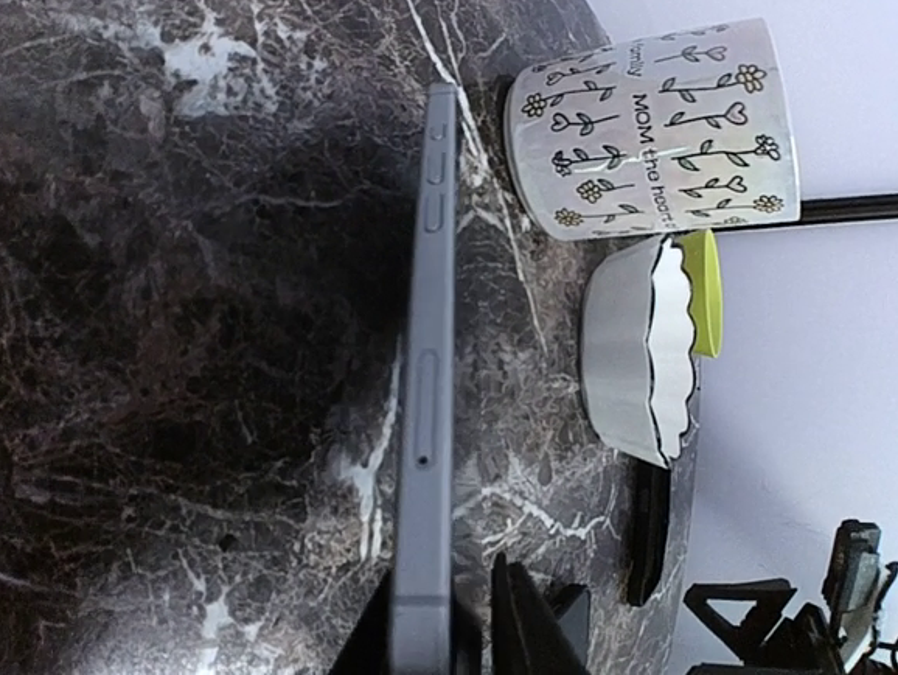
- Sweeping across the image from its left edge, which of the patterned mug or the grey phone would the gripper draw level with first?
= the grey phone
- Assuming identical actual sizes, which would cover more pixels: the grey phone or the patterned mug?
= the grey phone
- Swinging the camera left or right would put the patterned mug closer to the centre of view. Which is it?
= right
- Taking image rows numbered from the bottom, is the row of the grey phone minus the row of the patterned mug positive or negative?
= negative
